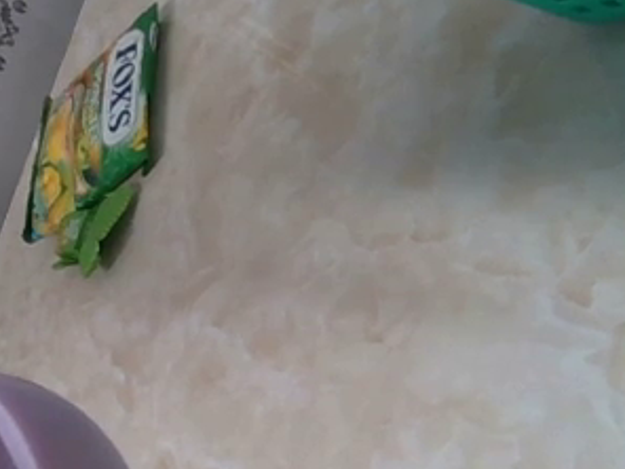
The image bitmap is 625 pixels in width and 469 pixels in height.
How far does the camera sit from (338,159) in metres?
0.41

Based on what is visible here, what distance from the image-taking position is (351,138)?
40.6 cm

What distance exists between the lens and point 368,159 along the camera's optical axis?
0.39 metres

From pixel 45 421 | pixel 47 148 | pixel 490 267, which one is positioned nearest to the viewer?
pixel 45 421

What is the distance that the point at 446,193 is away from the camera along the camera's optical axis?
0.35 meters

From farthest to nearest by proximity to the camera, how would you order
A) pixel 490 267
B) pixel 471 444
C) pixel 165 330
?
pixel 165 330, pixel 490 267, pixel 471 444

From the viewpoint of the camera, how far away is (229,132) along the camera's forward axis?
1.609 ft

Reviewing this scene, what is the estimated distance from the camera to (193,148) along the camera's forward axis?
0.52m

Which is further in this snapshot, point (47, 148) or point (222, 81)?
point (47, 148)

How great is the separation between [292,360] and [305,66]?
16.8 centimetres

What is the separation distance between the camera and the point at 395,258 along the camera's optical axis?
1.163 ft

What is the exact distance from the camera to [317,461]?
1.117 feet

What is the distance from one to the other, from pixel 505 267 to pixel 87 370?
297 millimetres

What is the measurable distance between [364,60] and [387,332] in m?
0.15

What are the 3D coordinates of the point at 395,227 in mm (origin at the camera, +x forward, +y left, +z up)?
(362, -34, 3)

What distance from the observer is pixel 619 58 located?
31.4cm

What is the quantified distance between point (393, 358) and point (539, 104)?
0.11 m

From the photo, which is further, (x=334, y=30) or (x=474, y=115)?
(x=334, y=30)

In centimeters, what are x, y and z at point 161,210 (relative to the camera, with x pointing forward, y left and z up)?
(51.6, 9.5, 1.5)

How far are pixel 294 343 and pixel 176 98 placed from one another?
0.24m

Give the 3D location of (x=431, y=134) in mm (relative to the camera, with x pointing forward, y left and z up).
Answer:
(368, -49, 42)

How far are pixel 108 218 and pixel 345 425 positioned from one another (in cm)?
25.9

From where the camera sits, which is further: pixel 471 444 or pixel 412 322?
pixel 412 322
